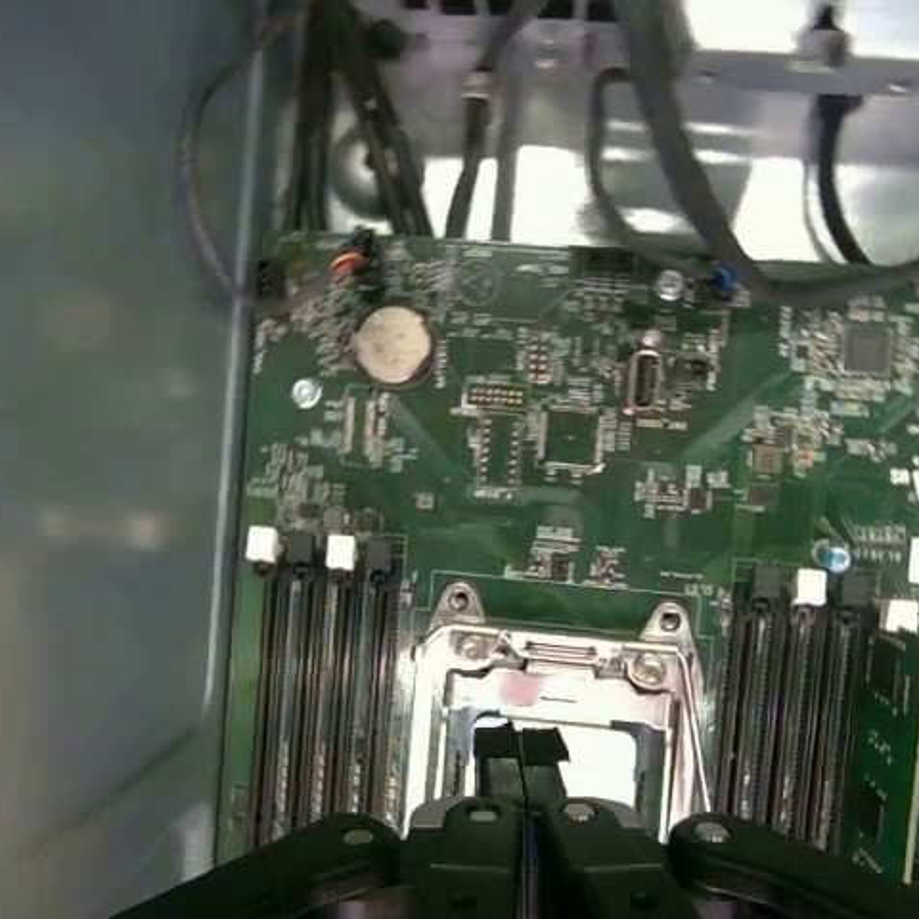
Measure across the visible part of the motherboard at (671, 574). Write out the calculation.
Physical size: about 14.6 cm
Edges: (656, 818), (690, 268)
Apparent size = sqrt((690 - 656)^2 + (818 - 268)^2) = 551 px
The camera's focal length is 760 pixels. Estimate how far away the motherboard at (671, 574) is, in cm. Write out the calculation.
Depth = focal length * physical size / apparent size = 760 * 14.6 / 551 = 20.1 cm
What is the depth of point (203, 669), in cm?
20.1
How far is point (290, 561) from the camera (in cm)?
19.8
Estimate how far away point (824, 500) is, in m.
0.197
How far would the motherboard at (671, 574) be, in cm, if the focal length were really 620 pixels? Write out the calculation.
Depth = focal length * physical size / apparent size = 620 * 14.6 / 551 = 16.4 cm
